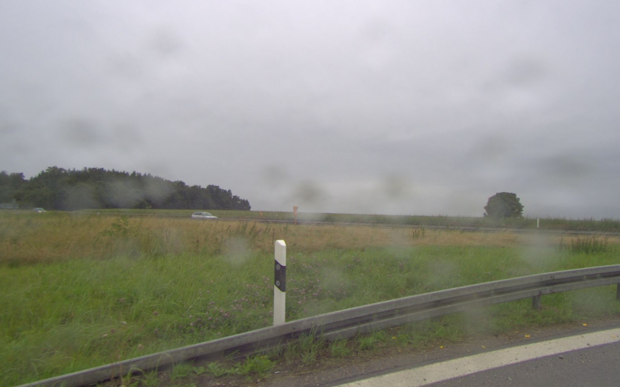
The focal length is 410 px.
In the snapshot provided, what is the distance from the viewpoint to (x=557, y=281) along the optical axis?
20.7 ft

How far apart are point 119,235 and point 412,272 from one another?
7.50 m

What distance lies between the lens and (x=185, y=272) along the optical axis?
7.34 metres

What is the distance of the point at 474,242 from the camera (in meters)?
15.0

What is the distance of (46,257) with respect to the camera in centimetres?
886

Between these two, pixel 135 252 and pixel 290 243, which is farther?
pixel 290 243

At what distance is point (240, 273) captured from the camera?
7.82m

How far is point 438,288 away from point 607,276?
2.74 meters

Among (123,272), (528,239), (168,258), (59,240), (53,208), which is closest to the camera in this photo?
(123,272)

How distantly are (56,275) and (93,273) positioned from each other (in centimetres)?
76

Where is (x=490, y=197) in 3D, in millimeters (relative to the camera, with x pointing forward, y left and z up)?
(79955, -34010, -801)

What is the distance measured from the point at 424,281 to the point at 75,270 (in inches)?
250

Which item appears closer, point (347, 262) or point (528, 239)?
point (347, 262)

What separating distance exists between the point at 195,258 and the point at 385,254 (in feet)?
15.1

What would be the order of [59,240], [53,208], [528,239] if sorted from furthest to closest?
[53,208] → [528,239] → [59,240]

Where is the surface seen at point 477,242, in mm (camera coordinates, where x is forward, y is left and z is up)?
(15197, -6034, -1721)

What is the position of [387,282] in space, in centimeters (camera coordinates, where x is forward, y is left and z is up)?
(716, -134, -149)

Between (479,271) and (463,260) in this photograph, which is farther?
(463,260)

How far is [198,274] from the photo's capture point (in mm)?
7127

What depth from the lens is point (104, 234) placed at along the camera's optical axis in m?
10.5

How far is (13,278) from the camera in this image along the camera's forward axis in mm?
6743

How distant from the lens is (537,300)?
6478 mm

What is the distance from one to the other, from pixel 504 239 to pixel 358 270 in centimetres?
1023
